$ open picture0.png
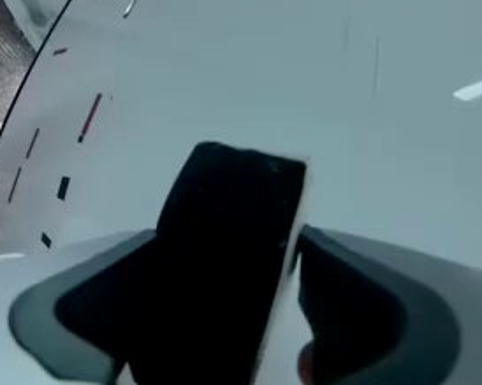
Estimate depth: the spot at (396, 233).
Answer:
Roughly 0.148 meters from the viewpoint.
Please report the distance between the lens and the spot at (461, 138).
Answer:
About 0.133 meters from the camera.
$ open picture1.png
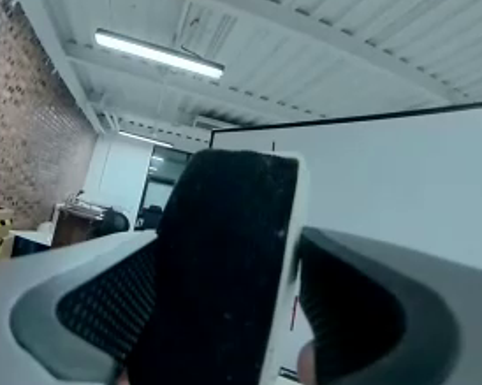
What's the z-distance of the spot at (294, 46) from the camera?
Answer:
Somewhere near 2.285 meters.
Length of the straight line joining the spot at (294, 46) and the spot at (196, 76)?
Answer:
Best guess: 1.458 meters.
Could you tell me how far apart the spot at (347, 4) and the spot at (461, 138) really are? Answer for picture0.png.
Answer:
My estimate is 0.134 meters.
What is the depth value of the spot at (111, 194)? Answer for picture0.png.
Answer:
Looks like 0.257 meters.
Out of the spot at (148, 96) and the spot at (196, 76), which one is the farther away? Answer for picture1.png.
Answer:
That's the spot at (148, 96).
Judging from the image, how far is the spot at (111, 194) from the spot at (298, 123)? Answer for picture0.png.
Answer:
roughly 0.193 meters
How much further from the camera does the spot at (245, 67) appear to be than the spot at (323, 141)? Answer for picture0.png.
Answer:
Just about 0.034 meters.
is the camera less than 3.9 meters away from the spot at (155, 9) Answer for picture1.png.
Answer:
yep
